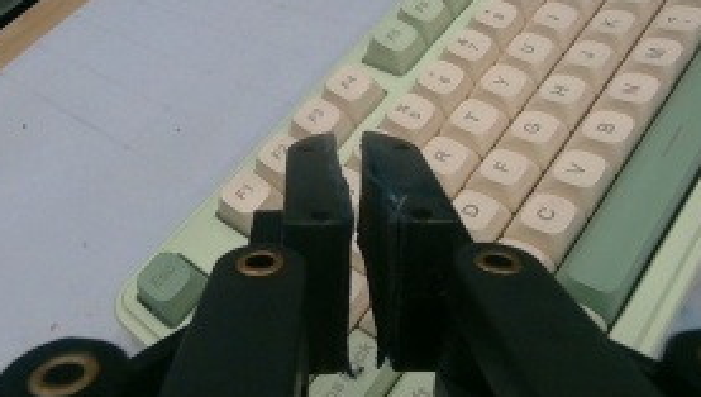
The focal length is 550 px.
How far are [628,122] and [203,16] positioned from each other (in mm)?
249

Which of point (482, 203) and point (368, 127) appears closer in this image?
point (482, 203)

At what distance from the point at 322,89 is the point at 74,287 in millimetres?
131

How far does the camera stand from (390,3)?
29.3 centimetres

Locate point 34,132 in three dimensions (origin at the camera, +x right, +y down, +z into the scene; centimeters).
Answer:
(-17.6, -3.7, 29.6)

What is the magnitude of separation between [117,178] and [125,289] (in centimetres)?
9.7

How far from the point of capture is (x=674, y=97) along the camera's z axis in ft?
0.594

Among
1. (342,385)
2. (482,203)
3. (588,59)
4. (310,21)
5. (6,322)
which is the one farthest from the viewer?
(310,21)

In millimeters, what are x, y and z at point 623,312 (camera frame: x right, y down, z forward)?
(72, 30, 147)

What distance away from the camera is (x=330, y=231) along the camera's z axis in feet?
0.271

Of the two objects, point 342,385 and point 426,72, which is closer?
point 342,385

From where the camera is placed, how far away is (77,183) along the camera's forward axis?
0.862ft

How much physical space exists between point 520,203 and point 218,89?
0.568 ft

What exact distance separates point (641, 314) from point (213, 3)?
289 mm

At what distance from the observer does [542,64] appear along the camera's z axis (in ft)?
0.653

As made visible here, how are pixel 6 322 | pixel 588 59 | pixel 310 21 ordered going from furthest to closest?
pixel 310 21 → pixel 6 322 → pixel 588 59

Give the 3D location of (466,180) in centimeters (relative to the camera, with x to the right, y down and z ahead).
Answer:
(3.7, -0.6, 18.0)

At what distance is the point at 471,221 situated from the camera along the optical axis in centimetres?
16.4

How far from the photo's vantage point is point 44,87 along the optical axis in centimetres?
32.3

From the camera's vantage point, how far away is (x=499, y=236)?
0.545ft

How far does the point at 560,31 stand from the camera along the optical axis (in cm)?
20.6

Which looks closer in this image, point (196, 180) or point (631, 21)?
point (631, 21)

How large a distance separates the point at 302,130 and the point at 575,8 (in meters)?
0.114
